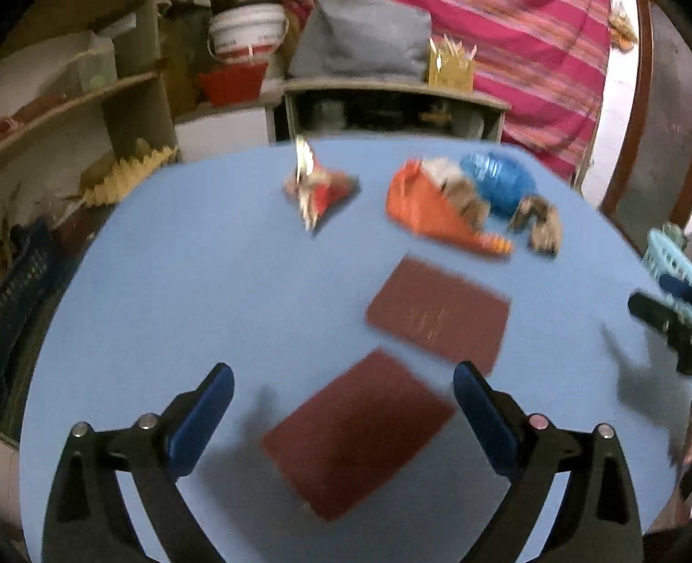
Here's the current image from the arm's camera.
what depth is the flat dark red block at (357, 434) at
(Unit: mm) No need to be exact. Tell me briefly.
118 millimetres.
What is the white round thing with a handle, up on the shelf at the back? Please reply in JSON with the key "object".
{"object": "bucket"}
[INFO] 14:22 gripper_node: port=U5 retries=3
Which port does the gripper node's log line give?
Port U5
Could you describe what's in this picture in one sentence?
A robot gripper's two open fingers reach over a blue table with two flat dark red rectangles and some crumpled colorful wrappers on it, with cluttered shelves and a pink striped cloth in the background.
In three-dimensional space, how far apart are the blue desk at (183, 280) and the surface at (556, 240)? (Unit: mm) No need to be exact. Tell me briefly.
Looks like 334 millimetres.
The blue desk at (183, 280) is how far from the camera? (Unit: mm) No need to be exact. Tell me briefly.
That's 201 millimetres.
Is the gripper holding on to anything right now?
No, its fingers are open and nothing is gripped between them.
